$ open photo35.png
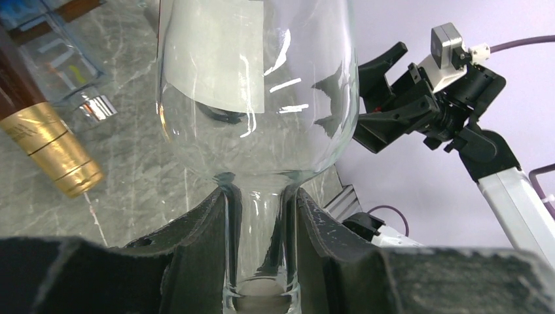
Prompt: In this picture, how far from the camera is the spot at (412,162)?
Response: 28.9 inches

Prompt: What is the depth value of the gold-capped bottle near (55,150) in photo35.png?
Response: 7.3 inches

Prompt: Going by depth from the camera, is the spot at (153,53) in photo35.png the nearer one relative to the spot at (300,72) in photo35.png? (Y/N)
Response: N

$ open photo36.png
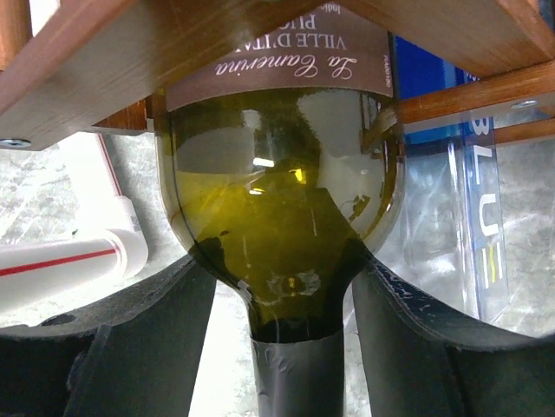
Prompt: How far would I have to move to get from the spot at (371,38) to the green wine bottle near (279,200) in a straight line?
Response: 1.8 inches

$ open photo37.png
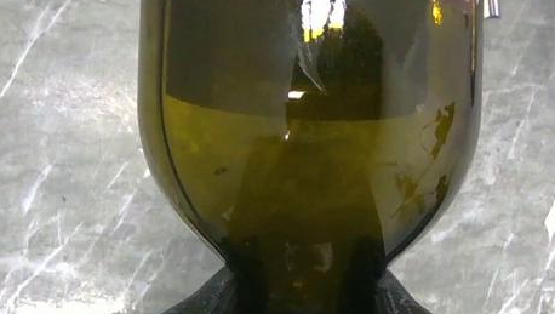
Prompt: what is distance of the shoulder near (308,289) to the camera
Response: 4.2 inches

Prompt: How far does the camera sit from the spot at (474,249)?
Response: 12.7 inches

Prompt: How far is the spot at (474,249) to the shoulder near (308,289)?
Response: 9.8 inches

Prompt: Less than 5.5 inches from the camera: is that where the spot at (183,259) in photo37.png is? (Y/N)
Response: N

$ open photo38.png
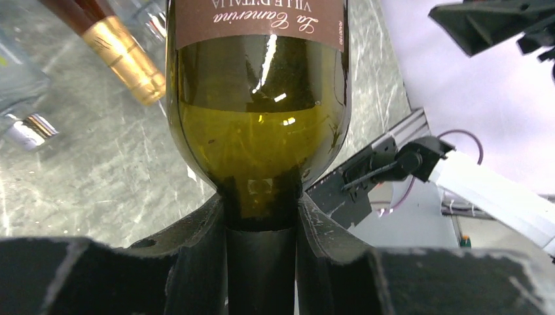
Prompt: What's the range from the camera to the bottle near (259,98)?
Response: 3.6 inches

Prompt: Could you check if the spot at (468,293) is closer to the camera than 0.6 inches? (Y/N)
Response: N

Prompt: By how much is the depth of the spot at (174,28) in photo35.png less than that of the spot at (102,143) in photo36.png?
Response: 5.2 inches

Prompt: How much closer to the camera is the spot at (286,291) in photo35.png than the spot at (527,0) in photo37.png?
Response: 8.2 inches

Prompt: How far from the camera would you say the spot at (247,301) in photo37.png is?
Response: 4.6 inches

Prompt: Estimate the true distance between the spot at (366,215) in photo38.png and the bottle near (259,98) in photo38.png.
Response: 21.8 inches

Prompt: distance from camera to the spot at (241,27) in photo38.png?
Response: 3.5 inches

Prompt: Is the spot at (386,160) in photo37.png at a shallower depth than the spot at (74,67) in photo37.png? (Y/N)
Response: Y

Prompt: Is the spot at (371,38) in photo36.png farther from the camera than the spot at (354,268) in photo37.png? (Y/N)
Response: N

